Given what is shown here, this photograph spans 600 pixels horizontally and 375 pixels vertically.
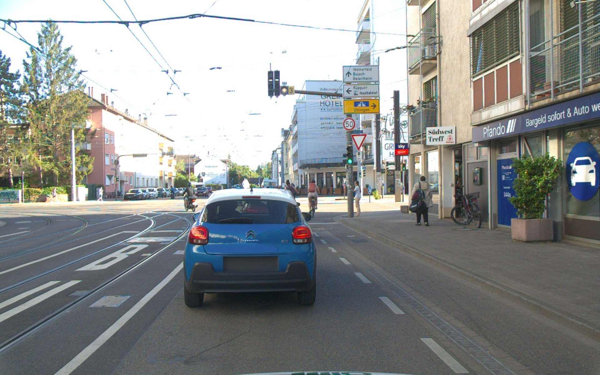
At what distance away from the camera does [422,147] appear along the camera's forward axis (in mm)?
21443

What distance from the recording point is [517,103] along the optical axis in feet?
39.8

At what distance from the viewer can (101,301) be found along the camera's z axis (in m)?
6.86

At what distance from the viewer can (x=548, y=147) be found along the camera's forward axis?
1207cm

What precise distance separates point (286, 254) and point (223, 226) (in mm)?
828

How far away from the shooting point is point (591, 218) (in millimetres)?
10572

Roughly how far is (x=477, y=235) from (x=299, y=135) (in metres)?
61.7

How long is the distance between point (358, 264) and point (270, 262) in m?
4.39

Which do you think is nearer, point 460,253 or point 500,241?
point 460,253

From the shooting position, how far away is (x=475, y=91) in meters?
14.7

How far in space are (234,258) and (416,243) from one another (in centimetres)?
699

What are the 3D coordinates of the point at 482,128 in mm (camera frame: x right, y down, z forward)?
(5078, -1519, 14436)

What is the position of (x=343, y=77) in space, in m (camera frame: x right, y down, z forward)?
(1.77, -4.72, 23.27)

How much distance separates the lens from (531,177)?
11.5 m

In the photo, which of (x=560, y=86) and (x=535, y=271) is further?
(x=560, y=86)

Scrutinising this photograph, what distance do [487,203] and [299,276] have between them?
11075 mm

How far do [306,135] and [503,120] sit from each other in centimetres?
6143

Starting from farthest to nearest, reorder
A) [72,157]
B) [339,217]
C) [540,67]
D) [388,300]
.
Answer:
[72,157] → [339,217] → [540,67] → [388,300]

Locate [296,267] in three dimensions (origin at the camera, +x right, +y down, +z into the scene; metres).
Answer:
(-0.10, 0.95, 6.07)

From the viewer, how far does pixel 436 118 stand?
1922 cm

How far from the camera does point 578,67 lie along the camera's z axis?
9.83m

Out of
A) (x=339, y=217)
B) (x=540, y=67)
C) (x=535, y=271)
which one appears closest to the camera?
(x=535, y=271)

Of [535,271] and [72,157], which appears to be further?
[72,157]
